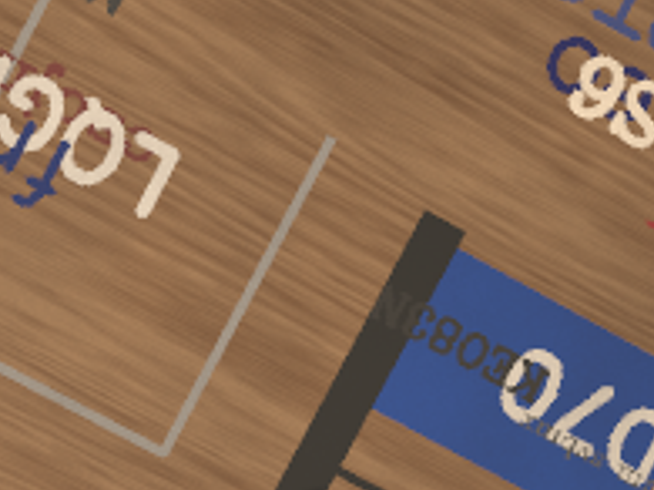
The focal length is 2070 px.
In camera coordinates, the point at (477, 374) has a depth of 40.2 cm.
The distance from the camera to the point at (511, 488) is 40.4 cm.
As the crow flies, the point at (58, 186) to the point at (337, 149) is 5.3 cm.
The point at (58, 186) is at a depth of 38.5 cm.
